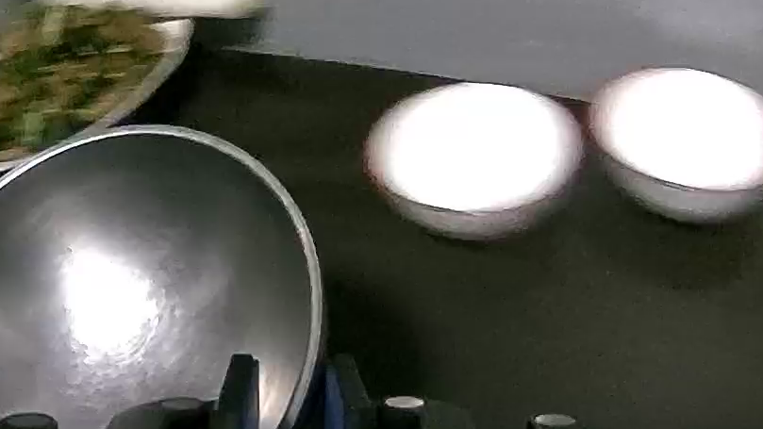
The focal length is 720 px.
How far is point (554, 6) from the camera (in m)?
0.32
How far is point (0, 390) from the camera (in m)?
0.19
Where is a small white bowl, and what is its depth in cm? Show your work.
Pixel: (470, 160)
Edges: (365, 161), (578, 161)
Span in pixels = 578 - 365 = 213 px
Physical span ~ 8.9 cm
Depth = focal length * physical span / span in pixels = 720 * 8.9 / 213 = 30.1 cm
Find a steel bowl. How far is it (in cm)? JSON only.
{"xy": [108, 275], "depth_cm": 21.2}
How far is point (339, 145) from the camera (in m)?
0.37
